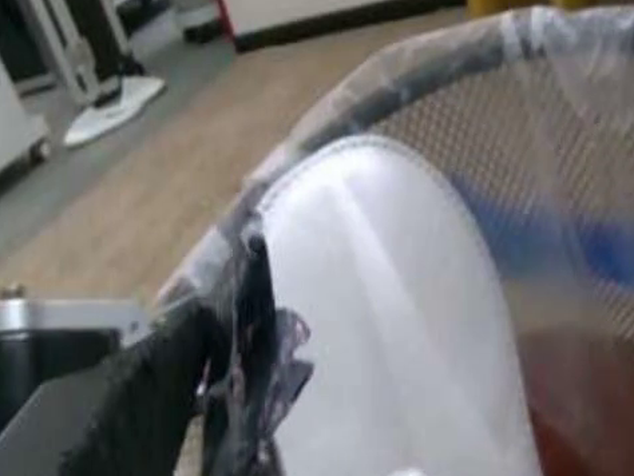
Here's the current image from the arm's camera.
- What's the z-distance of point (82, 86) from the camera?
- The depth is 2493mm.
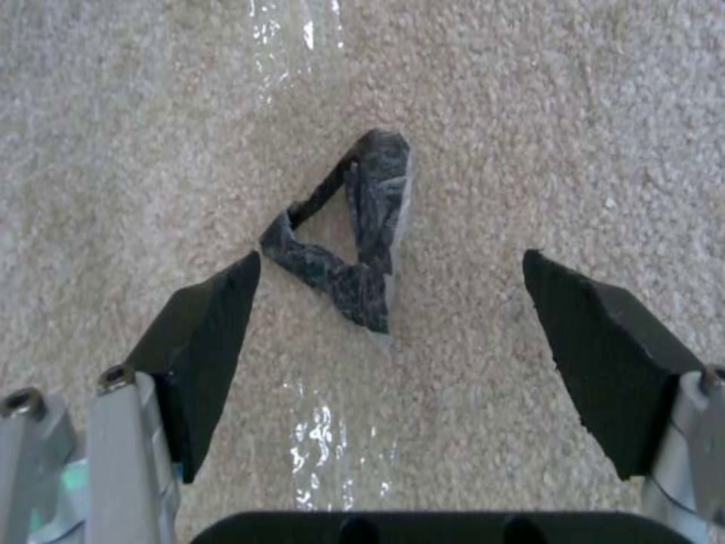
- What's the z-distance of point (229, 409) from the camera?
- The depth is 153mm.
